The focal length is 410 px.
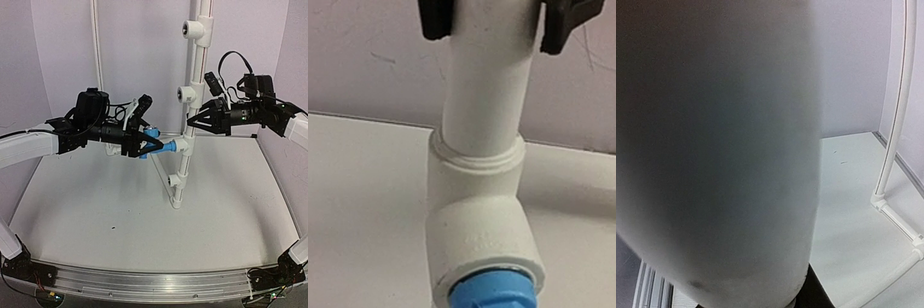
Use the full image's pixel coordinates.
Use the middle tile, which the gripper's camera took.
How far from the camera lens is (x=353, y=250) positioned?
0.502m

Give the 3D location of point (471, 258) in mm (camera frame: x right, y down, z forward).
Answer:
(3, 32, 122)

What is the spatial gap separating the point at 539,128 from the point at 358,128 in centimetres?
31.8

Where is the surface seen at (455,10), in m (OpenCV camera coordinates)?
(-0.002, -0.038, 0.106)

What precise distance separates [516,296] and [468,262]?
0.018 meters

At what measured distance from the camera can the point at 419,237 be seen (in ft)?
1.723

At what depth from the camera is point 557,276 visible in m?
0.484

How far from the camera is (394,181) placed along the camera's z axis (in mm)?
605

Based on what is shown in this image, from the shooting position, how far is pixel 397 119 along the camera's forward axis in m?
0.742

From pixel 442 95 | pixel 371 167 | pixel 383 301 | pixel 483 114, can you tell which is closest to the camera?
pixel 483 114

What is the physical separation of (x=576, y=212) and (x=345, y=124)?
1.382 feet

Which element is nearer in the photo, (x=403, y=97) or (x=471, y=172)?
(x=471, y=172)

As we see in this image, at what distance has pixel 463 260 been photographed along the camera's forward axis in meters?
0.123

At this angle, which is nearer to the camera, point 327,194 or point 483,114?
point 483,114

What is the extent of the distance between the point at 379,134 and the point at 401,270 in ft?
0.936

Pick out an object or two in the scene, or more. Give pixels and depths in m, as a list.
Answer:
- white tee fitting (486, 239): 0.126 m
- white pipe (489, 108): 0.121 m

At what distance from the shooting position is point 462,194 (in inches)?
5.40

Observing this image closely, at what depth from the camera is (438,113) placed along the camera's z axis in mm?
727
